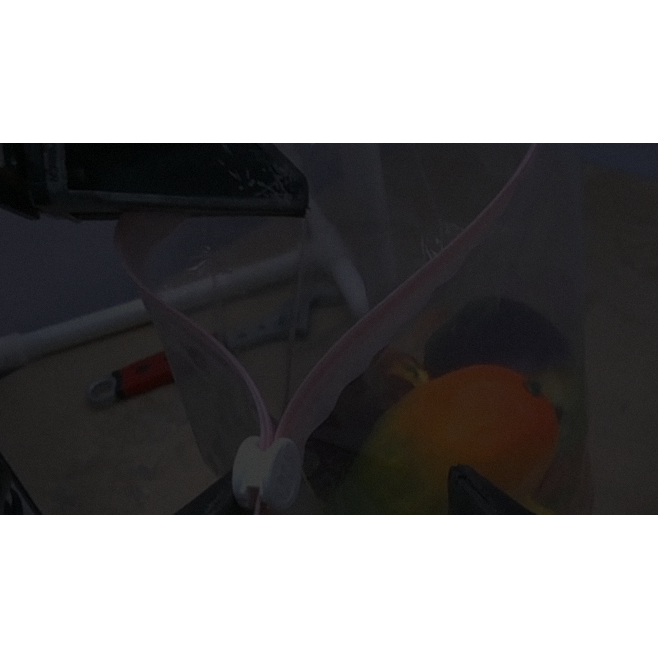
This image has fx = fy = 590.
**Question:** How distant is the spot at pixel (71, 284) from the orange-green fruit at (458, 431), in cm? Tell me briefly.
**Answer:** Close to 55 centimetres.

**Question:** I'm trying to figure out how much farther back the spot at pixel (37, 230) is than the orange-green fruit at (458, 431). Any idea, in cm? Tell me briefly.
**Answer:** Roughly 39 centimetres farther from the camera.

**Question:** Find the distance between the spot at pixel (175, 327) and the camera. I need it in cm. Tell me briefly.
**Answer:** The spot at pixel (175, 327) sits about 17 centimetres away.

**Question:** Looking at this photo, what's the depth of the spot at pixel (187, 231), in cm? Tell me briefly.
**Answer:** Its depth is about 21 centimetres.

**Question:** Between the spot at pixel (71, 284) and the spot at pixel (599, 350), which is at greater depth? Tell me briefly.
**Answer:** The more distant is the spot at pixel (71, 284).

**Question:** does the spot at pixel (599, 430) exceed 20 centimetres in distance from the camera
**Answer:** yes

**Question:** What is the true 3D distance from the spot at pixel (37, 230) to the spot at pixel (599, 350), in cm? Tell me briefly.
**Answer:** 54 centimetres or so.

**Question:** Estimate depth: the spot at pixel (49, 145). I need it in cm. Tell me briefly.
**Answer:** It's 17 centimetres away.

